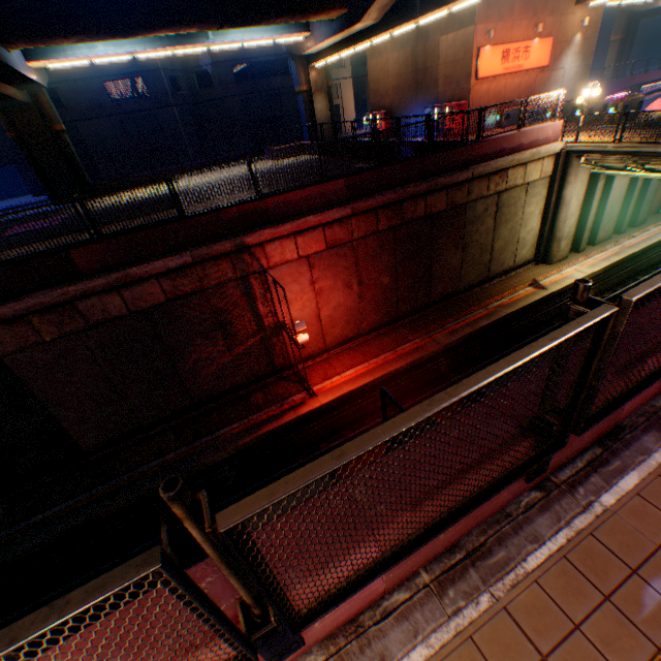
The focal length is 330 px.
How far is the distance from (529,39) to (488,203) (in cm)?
1572

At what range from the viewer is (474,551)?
9.38 ft

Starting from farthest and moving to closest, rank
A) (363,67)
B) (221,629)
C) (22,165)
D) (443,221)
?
(363,67) → (22,165) → (443,221) → (221,629)

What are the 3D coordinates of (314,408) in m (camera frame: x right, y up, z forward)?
(-0.62, -3.02, 12.80)

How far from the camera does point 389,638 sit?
2.49m

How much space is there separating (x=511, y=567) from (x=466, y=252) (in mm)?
15944

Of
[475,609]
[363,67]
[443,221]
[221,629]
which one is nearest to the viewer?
[221,629]

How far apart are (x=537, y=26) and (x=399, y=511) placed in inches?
1232

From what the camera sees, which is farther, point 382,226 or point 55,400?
point 382,226

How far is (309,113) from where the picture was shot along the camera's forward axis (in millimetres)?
30469

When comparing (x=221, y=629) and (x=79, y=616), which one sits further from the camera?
(x=79, y=616)

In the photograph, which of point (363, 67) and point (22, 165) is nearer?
point (22, 165)

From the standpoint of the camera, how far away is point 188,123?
36.7m

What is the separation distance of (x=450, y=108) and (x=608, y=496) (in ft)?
86.5

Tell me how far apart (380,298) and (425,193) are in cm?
482

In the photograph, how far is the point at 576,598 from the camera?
2.54m

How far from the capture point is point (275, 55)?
3631cm

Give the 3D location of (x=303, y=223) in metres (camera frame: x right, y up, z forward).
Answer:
(-0.98, 3.83, 11.85)

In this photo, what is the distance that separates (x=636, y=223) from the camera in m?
21.3

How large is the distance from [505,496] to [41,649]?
10.6 feet

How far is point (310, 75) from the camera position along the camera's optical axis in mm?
28844

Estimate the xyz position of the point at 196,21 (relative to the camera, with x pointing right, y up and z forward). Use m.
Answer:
(-6.84, 15.82, 16.91)

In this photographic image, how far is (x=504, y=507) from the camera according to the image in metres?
3.11
